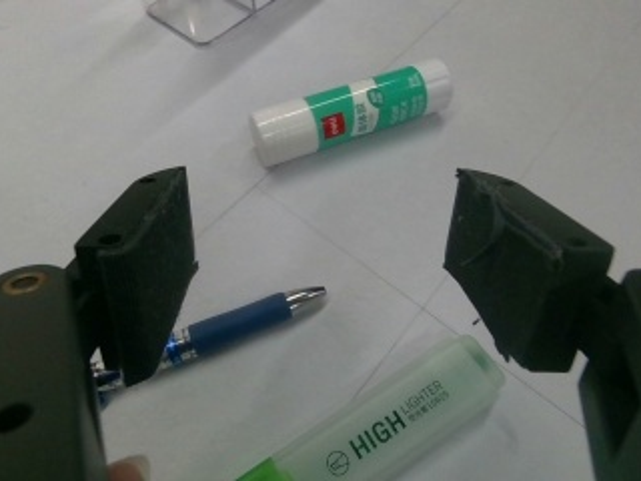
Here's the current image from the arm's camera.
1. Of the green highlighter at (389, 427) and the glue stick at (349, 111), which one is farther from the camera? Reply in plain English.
It's the glue stick.
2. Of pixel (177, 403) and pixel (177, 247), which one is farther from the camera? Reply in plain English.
It's pixel (177, 403).
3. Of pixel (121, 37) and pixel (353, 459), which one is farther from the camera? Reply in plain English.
It's pixel (121, 37).
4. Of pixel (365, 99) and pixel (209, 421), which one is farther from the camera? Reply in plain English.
It's pixel (365, 99).
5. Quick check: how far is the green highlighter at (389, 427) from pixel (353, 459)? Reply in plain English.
Best guess: 1.5 centimeters.
